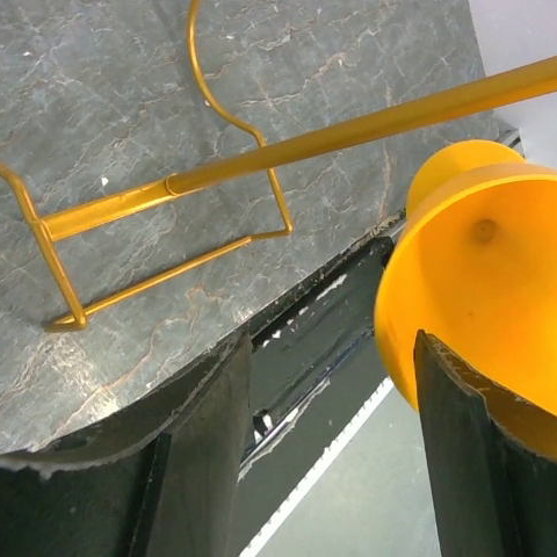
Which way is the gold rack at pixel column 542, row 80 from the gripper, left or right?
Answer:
right
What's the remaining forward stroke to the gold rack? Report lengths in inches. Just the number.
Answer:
2.4
